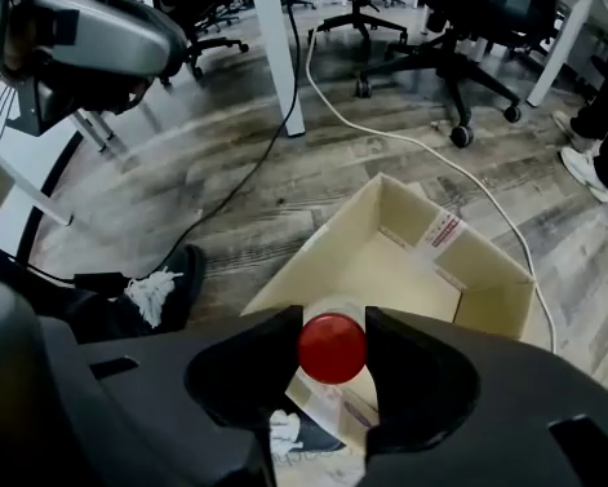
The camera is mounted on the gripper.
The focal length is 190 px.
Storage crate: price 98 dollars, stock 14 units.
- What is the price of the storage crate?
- The storage crate costs 98 dollars.
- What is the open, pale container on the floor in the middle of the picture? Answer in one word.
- Box
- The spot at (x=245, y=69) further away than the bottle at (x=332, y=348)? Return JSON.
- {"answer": true}
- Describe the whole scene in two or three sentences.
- The view looks down past a dark gripper, which holds something with a round red end over an open box on a grey wood-look floor. Office chairs on wheels and white table legs stand in the background, with a black cable and a white cable running across the floor. Shoes are visible at the left, at the right and below the gripper.
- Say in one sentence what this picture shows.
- A dark gripper holds an object with a round red top above an open cardboard box on an office floor.
